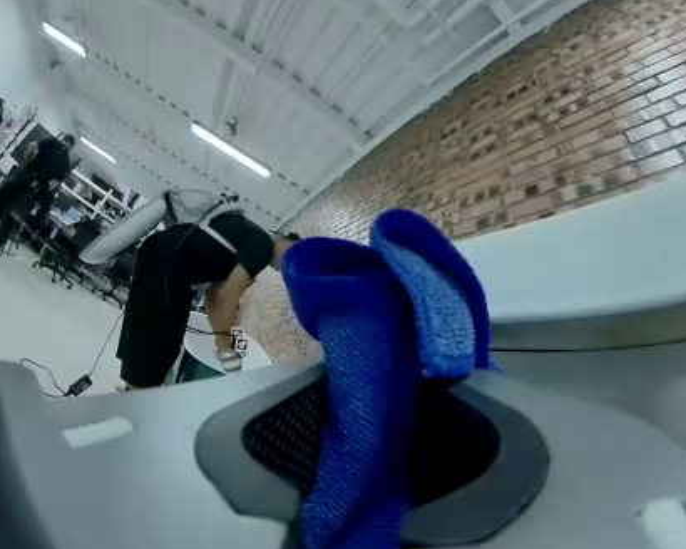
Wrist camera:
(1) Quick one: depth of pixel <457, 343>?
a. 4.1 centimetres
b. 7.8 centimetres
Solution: b.
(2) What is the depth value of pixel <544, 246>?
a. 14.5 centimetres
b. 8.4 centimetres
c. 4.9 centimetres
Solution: b.
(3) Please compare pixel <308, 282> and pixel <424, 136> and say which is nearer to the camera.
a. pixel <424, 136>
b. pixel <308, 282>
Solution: b.
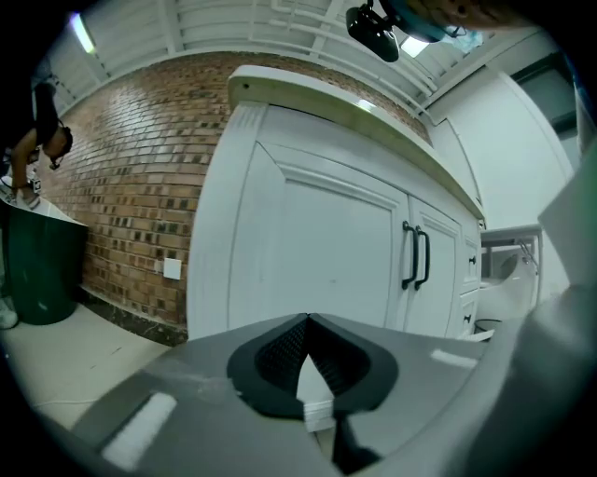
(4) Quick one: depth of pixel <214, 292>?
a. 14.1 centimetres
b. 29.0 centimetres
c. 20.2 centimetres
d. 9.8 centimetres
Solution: a.
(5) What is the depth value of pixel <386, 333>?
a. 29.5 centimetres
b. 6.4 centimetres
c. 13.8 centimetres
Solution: b.
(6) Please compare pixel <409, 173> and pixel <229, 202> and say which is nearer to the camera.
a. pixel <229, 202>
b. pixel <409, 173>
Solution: a.
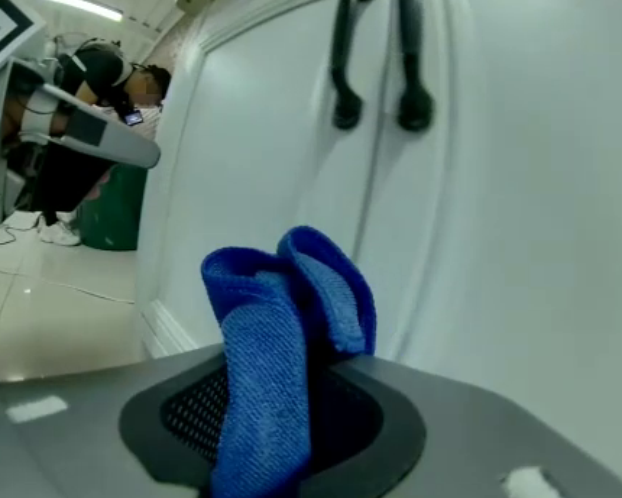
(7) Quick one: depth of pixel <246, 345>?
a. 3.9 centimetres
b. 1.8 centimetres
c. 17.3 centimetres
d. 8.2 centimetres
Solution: d.
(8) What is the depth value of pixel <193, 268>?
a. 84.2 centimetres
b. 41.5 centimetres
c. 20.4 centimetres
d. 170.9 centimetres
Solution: c.
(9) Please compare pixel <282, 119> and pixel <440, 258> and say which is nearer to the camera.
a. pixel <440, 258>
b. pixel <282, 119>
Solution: a.
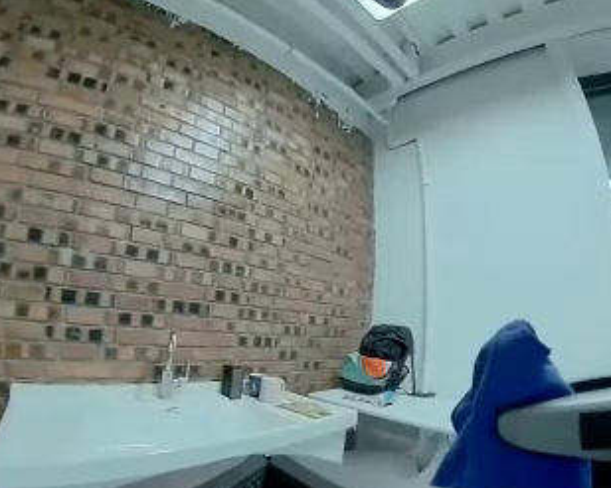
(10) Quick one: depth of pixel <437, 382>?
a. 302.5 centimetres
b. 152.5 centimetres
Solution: b.
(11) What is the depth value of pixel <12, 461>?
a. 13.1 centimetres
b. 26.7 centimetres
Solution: b.
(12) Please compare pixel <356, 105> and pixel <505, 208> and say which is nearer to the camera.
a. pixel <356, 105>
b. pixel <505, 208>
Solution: b.
